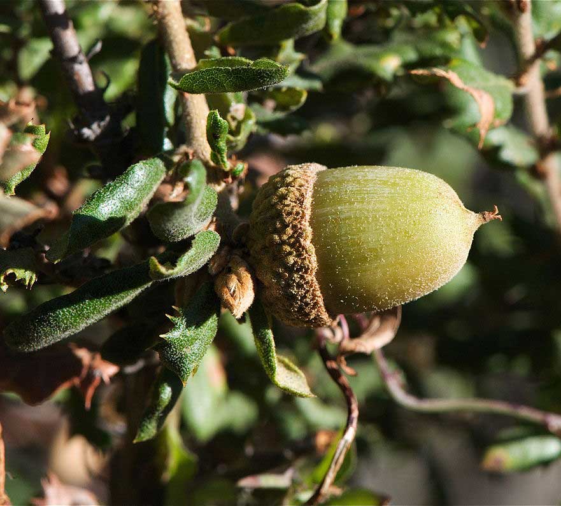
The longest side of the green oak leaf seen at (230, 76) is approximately 0.5 inches.
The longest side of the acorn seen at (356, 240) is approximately 1.0 inches.
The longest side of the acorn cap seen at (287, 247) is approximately 0.6 inches.
